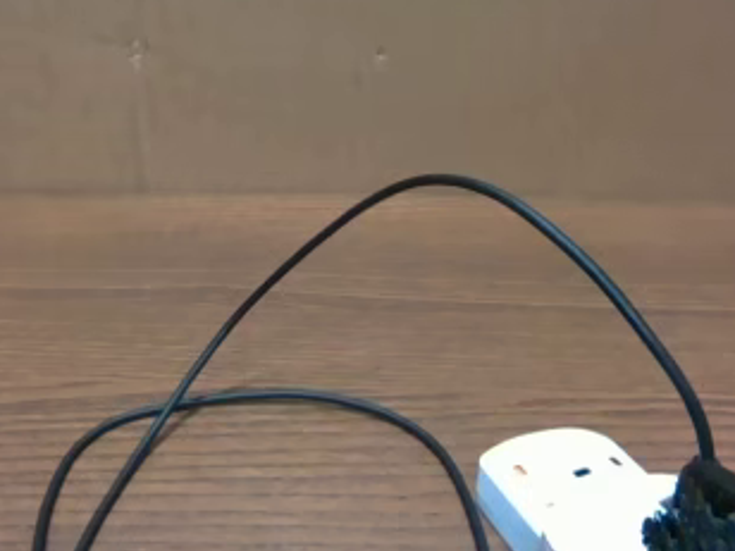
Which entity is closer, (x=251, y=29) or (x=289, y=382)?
(x=289, y=382)

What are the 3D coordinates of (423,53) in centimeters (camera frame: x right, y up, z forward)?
(4.2, 16.8, 58.2)

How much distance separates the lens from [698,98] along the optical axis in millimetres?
597

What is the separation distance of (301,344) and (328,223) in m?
0.160

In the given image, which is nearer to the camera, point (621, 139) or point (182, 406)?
point (182, 406)

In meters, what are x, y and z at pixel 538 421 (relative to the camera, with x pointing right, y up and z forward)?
(0.083, -0.071, 0.399)

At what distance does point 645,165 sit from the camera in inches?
24.53

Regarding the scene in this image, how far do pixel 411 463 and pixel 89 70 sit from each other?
0.411m

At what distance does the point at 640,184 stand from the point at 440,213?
164 millimetres

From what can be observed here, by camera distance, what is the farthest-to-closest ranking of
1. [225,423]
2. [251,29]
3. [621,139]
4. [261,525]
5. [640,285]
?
[621,139]
[251,29]
[640,285]
[225,423]
[261,525]

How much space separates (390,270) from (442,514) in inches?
8.26

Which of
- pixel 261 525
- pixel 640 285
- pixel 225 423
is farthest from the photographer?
pixel 640 285

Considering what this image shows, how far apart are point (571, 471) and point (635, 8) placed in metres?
0.377

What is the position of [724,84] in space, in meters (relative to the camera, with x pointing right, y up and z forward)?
(0.265, 0.143, 0.591)

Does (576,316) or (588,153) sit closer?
(576,316)

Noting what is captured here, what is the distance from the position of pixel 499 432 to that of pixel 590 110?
312 mm

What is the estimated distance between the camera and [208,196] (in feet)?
2.055

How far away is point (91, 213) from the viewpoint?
59.6 centimetres

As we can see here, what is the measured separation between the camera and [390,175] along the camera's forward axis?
629 millimetres

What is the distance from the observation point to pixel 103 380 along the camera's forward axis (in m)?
0.413

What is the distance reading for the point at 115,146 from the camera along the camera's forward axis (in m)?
0.619

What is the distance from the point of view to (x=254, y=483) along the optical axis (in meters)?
0.354

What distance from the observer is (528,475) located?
32.9 centimetres
